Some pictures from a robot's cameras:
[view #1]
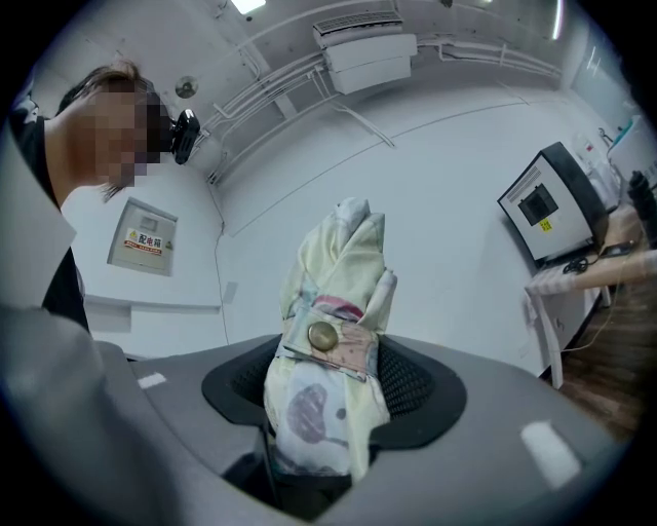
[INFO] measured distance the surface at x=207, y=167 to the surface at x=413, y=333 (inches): 97.6
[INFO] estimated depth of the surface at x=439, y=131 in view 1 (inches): 35.7
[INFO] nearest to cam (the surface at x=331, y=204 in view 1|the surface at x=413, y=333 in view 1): surface at x=413, y=333 in view 1
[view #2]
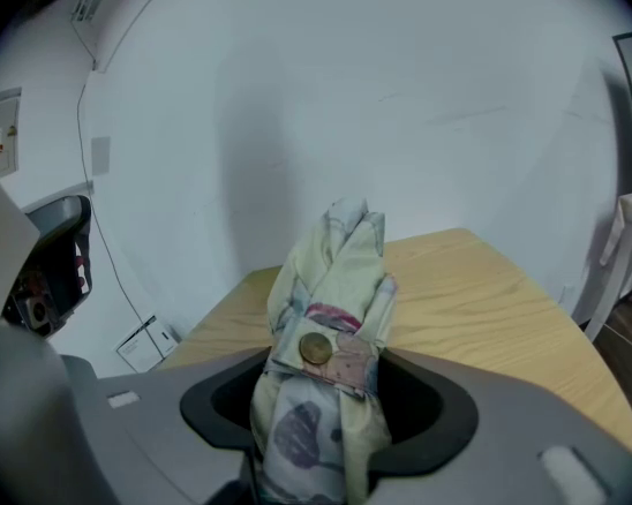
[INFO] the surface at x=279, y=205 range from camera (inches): 16.7
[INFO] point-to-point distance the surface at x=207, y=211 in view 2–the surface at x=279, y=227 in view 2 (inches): 10.1
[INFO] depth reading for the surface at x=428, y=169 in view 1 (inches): 34.7
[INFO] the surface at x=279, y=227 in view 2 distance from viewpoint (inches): 17.6
